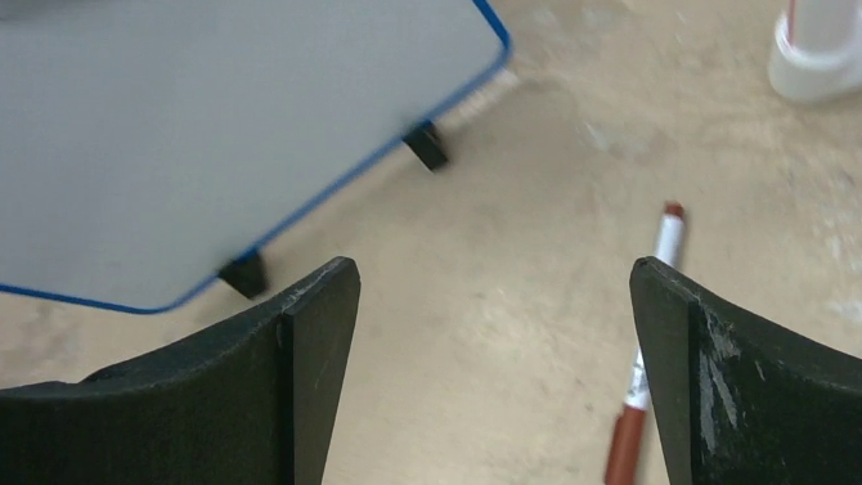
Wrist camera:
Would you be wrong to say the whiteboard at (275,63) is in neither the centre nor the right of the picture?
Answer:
No
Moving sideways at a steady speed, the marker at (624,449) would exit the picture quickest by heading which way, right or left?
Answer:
Right
